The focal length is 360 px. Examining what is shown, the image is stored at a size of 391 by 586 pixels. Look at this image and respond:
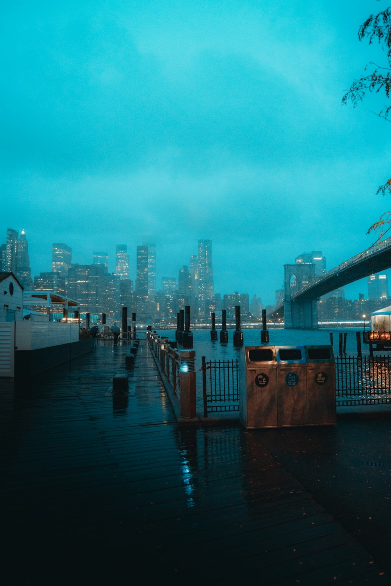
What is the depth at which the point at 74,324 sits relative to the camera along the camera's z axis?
64.8 feet

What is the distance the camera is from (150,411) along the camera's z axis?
785 cm

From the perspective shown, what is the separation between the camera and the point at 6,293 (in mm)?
19719

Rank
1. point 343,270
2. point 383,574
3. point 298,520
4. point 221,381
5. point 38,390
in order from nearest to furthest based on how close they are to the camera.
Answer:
point 383,574 → point 298,520 → point 38,390 → point 221,381 → point 343,270

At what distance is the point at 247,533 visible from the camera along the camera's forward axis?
10.1ft

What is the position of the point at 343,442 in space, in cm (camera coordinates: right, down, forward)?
(226, 229, 552)

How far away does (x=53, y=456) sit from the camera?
5.03 metres

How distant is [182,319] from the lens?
67.8 meters

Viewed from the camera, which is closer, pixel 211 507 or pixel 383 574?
pixel 383 574

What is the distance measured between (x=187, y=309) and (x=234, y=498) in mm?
63199

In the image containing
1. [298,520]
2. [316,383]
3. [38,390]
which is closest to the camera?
[298,520]

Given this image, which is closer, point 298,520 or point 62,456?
point 298,520

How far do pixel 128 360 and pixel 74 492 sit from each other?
38.0ft

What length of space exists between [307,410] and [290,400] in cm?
37

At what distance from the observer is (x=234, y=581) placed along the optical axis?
2520 millimetres

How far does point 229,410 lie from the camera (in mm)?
7609

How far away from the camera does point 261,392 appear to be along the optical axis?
6.27m

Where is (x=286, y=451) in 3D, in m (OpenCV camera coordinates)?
(1.29, 2.24, 5.12)

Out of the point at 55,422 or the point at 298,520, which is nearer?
the point at 298,520

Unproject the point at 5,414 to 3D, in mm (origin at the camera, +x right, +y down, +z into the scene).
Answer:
(-3920, 2515, 7477)

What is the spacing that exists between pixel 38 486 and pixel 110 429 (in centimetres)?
242

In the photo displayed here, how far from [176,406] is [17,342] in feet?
23.8

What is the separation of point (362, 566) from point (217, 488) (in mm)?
1619
